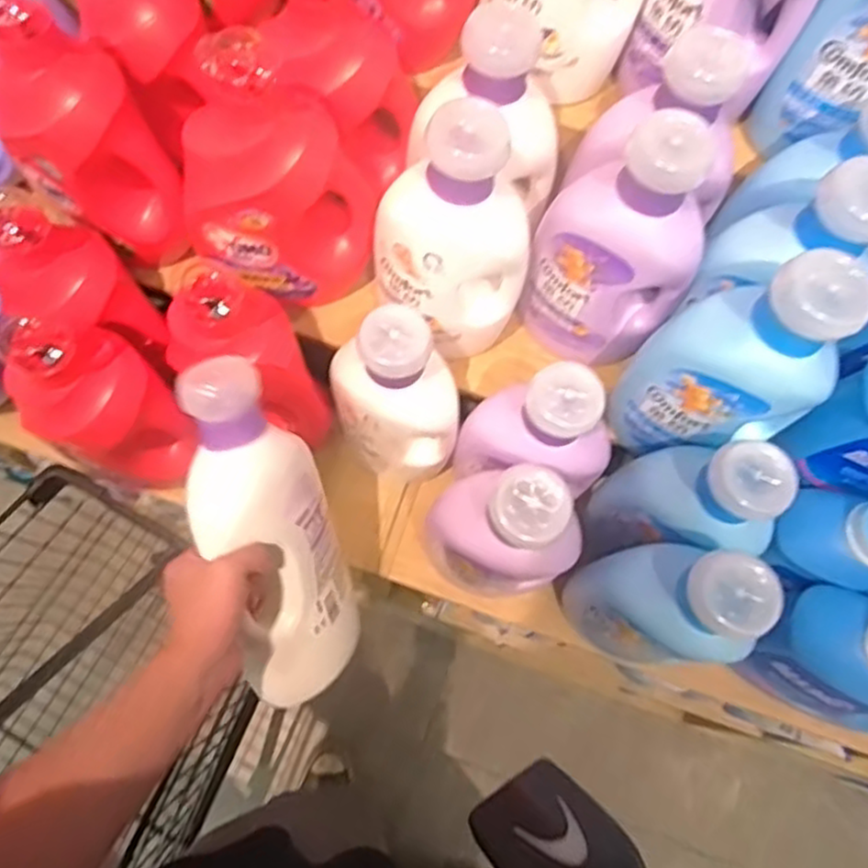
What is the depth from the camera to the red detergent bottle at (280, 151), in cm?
67.6
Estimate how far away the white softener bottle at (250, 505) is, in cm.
62.8
